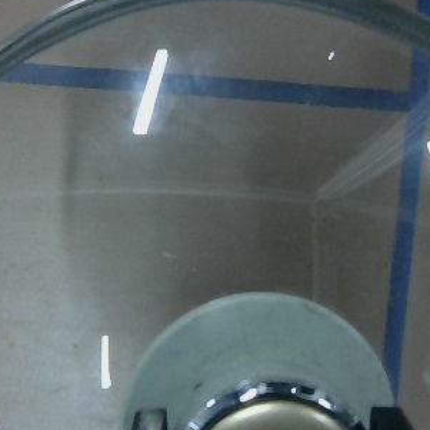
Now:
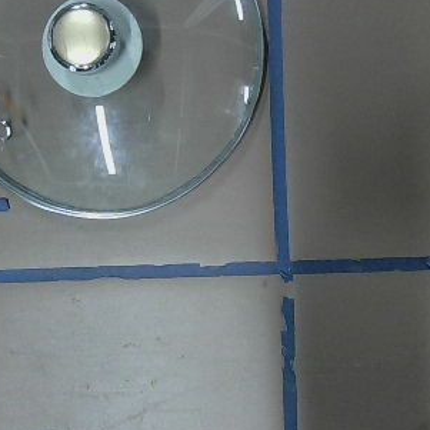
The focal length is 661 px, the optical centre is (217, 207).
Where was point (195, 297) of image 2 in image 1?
out of view
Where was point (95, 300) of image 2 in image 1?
out of view
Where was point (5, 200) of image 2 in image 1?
out of view
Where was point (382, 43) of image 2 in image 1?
out of view
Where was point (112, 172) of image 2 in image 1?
hidden
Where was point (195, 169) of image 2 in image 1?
hidden
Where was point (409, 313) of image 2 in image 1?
out of view
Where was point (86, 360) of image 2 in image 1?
out of view
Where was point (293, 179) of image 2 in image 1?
out of view
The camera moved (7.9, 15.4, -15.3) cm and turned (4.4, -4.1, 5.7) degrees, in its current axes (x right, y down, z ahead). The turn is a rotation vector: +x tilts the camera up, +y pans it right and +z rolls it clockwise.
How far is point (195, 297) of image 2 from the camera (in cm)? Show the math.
In image 1: out of view, so can't triangulate
Depth by eye ≈ 48.7 cm
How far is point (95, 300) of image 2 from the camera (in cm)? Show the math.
In image 1: out of view, so can't triangulate
Depth by eye ≈ 49.2 cm
